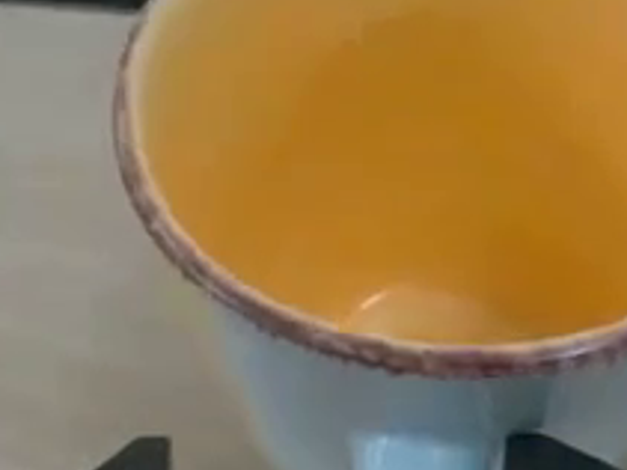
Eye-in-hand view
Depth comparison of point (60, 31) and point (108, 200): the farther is point (60, 31).
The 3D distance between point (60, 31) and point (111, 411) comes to 12.9 centimeters.
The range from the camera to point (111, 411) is 20.8 centimeters.
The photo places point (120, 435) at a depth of 20.5 centimeters.
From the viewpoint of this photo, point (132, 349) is 21.7 centimeters away.
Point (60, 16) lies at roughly 28.9 centimeters from the camera.
